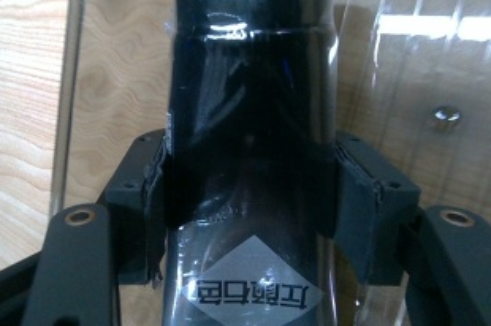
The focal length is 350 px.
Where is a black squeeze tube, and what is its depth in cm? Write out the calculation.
Position in the image: (251, 187)
Endpoints: (167, 134), (333, 136)
Apparent size = √((333 − 167)² + (136 − 134)²) = 166 px
Actual size ≈ 4.0 cm
Depth = focal length × actual size ÷ apparent size = 350 × 4.0 ÷ 166 = 8.4 cm
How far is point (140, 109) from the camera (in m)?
0.17
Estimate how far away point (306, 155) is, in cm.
7.9
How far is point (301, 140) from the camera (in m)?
0.08
